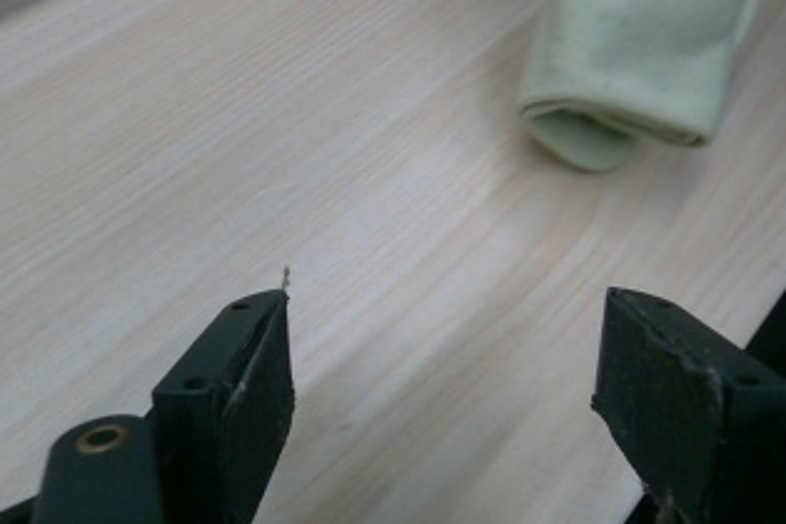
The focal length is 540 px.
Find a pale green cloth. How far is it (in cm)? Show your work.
Location: (627, 81)
Edge pixels: (525, 79), (729, 79)
Apparent size = 729 - 525 = 204 px
Physical size: about 5.2 cm
Distance = focal length * physical size / apparent size = 540 * 5.2 / 204 = 13.8 cm
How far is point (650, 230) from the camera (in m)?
0.15
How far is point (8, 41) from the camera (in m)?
0.16
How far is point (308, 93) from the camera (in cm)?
15.9
